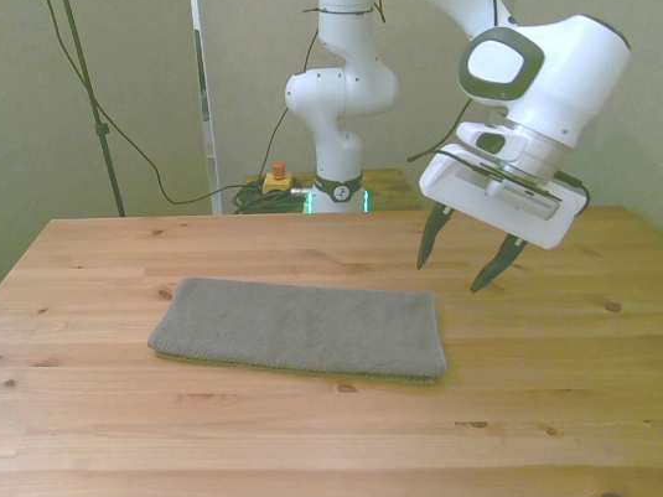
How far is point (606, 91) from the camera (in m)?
0.54
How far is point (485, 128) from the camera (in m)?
0.60
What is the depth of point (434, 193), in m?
0.63
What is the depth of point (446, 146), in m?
0.63
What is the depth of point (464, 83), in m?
0.63
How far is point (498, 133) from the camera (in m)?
0.58
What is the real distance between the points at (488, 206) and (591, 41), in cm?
20.8
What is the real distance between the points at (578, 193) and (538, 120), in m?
0.12
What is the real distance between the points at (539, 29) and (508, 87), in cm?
7.7
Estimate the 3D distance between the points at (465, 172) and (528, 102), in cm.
10.5
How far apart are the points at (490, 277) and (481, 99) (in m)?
0.24
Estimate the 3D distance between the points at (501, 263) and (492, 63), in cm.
25.9
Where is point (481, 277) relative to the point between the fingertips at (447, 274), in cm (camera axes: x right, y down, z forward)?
4.2, 0.3, -1.2
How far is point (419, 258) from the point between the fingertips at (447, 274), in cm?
4.9
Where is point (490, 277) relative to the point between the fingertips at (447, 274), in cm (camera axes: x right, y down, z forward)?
5.1, 0.2, -1.9
